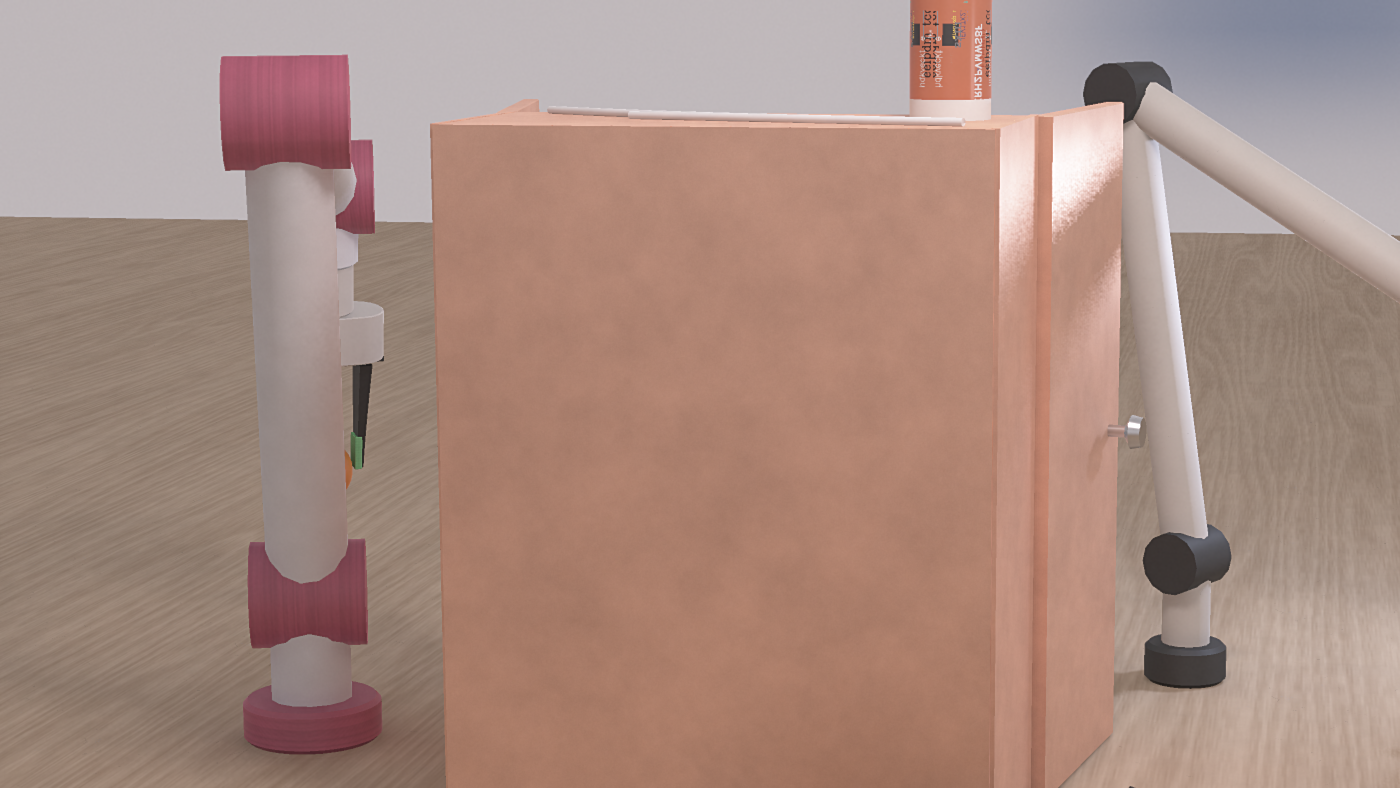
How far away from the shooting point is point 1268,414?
3808 millimetres

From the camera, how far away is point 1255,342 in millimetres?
4533

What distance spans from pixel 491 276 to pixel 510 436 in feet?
0.385

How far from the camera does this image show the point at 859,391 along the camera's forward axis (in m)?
1.856

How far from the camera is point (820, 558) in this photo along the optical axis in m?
1.883

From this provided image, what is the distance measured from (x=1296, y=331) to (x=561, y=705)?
296.2 cm

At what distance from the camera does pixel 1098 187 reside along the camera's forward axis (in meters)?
2.089

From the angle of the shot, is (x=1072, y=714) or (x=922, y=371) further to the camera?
(x=1072, y=714)

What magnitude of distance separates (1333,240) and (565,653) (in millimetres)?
759

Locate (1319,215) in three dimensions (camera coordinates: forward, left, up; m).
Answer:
(2.236, -0.521, 0.150)

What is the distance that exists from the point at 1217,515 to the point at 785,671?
52.30 inches

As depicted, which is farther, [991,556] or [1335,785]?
[1335,785]

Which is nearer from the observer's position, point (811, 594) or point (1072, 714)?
point (811, 594)

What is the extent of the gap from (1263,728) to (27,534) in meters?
1.500

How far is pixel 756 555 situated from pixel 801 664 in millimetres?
85

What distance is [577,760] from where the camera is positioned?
1959mm

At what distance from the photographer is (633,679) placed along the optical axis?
193.6 centimetres

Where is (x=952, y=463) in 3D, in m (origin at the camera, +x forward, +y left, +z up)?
(1.846, -0.175, -0.048)

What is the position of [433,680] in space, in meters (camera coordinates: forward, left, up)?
(2.419, 0.242, -0.261)

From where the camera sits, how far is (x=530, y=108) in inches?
86.78

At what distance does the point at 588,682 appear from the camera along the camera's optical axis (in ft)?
6.387
